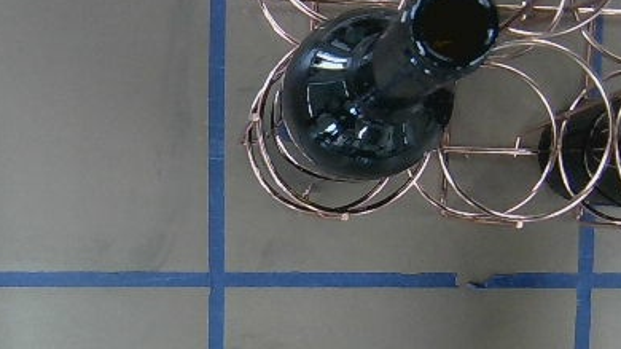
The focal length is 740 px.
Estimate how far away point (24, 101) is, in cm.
46.1
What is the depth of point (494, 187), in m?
0.467
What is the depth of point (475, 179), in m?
0.467
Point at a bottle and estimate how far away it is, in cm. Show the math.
Position in the image: (365, 98)
Endpoints: (312, 31), (451, 107)
Size in pixels = √((451 − 312)² + (107 − 31)²) = 158 px
Physical size ≈ 6.4 cm
Distance from the camera = focal length × physical size / size in pixels = 740 × 6.4 / 158 = 30.0 cm
